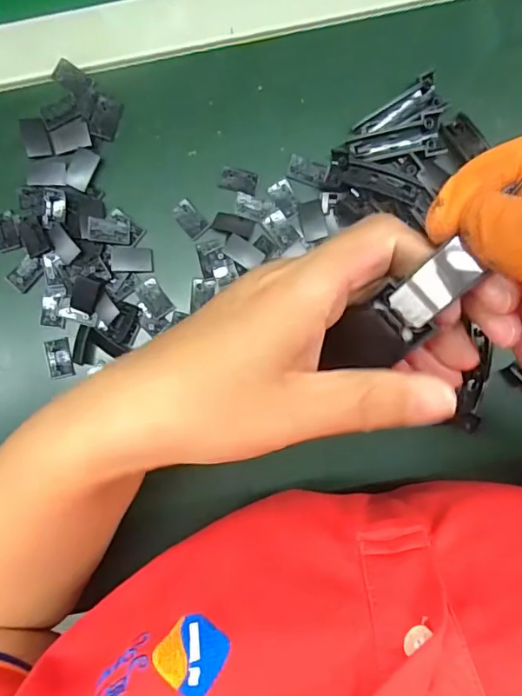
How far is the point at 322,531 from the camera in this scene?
0.22 metres

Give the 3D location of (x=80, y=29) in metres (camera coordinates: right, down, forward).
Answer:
(-0.116, -0.205, 0.330)

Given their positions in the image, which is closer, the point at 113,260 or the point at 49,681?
the point at 49,681

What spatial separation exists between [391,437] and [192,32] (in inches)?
11.73

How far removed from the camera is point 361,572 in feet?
0.67

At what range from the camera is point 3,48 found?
33.1 cm

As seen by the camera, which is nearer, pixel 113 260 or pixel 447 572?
pixel 447 572

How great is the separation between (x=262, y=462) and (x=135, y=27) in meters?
0.30

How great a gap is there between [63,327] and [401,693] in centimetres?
27.7

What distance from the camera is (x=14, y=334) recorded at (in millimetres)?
338

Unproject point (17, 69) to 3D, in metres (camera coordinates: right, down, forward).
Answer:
(-0.160, -0.184, 0.338)

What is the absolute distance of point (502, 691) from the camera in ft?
0.54

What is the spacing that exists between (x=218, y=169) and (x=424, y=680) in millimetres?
292

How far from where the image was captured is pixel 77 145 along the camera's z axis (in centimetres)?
33.3

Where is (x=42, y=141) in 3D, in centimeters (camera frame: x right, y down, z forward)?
(-14.3, -13.5, 33.6)

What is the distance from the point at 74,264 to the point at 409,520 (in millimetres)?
251

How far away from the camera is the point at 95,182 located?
0.34 meters

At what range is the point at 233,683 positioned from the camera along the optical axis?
17.1cm

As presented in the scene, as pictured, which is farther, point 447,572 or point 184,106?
point 184,106

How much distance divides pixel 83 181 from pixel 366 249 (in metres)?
0.23

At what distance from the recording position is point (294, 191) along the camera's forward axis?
0.33 meters
